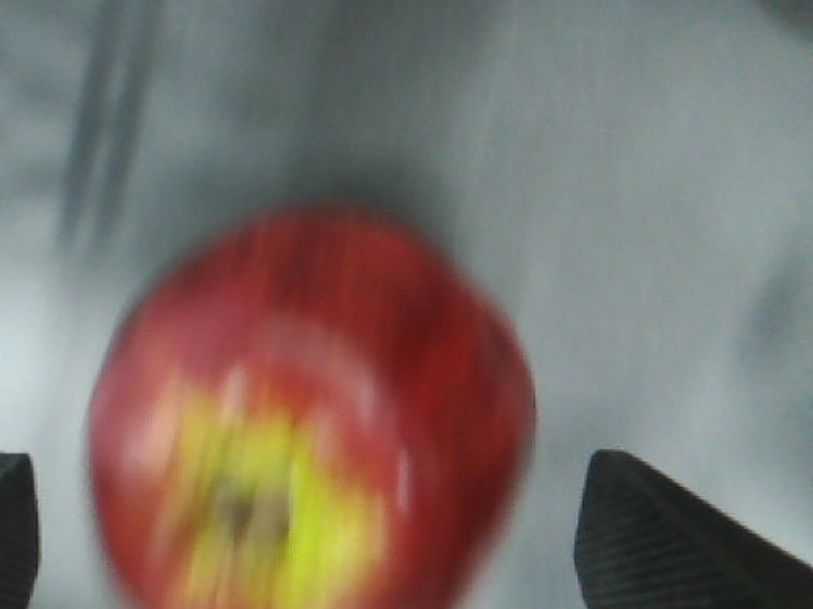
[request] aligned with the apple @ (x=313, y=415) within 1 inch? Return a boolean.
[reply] true
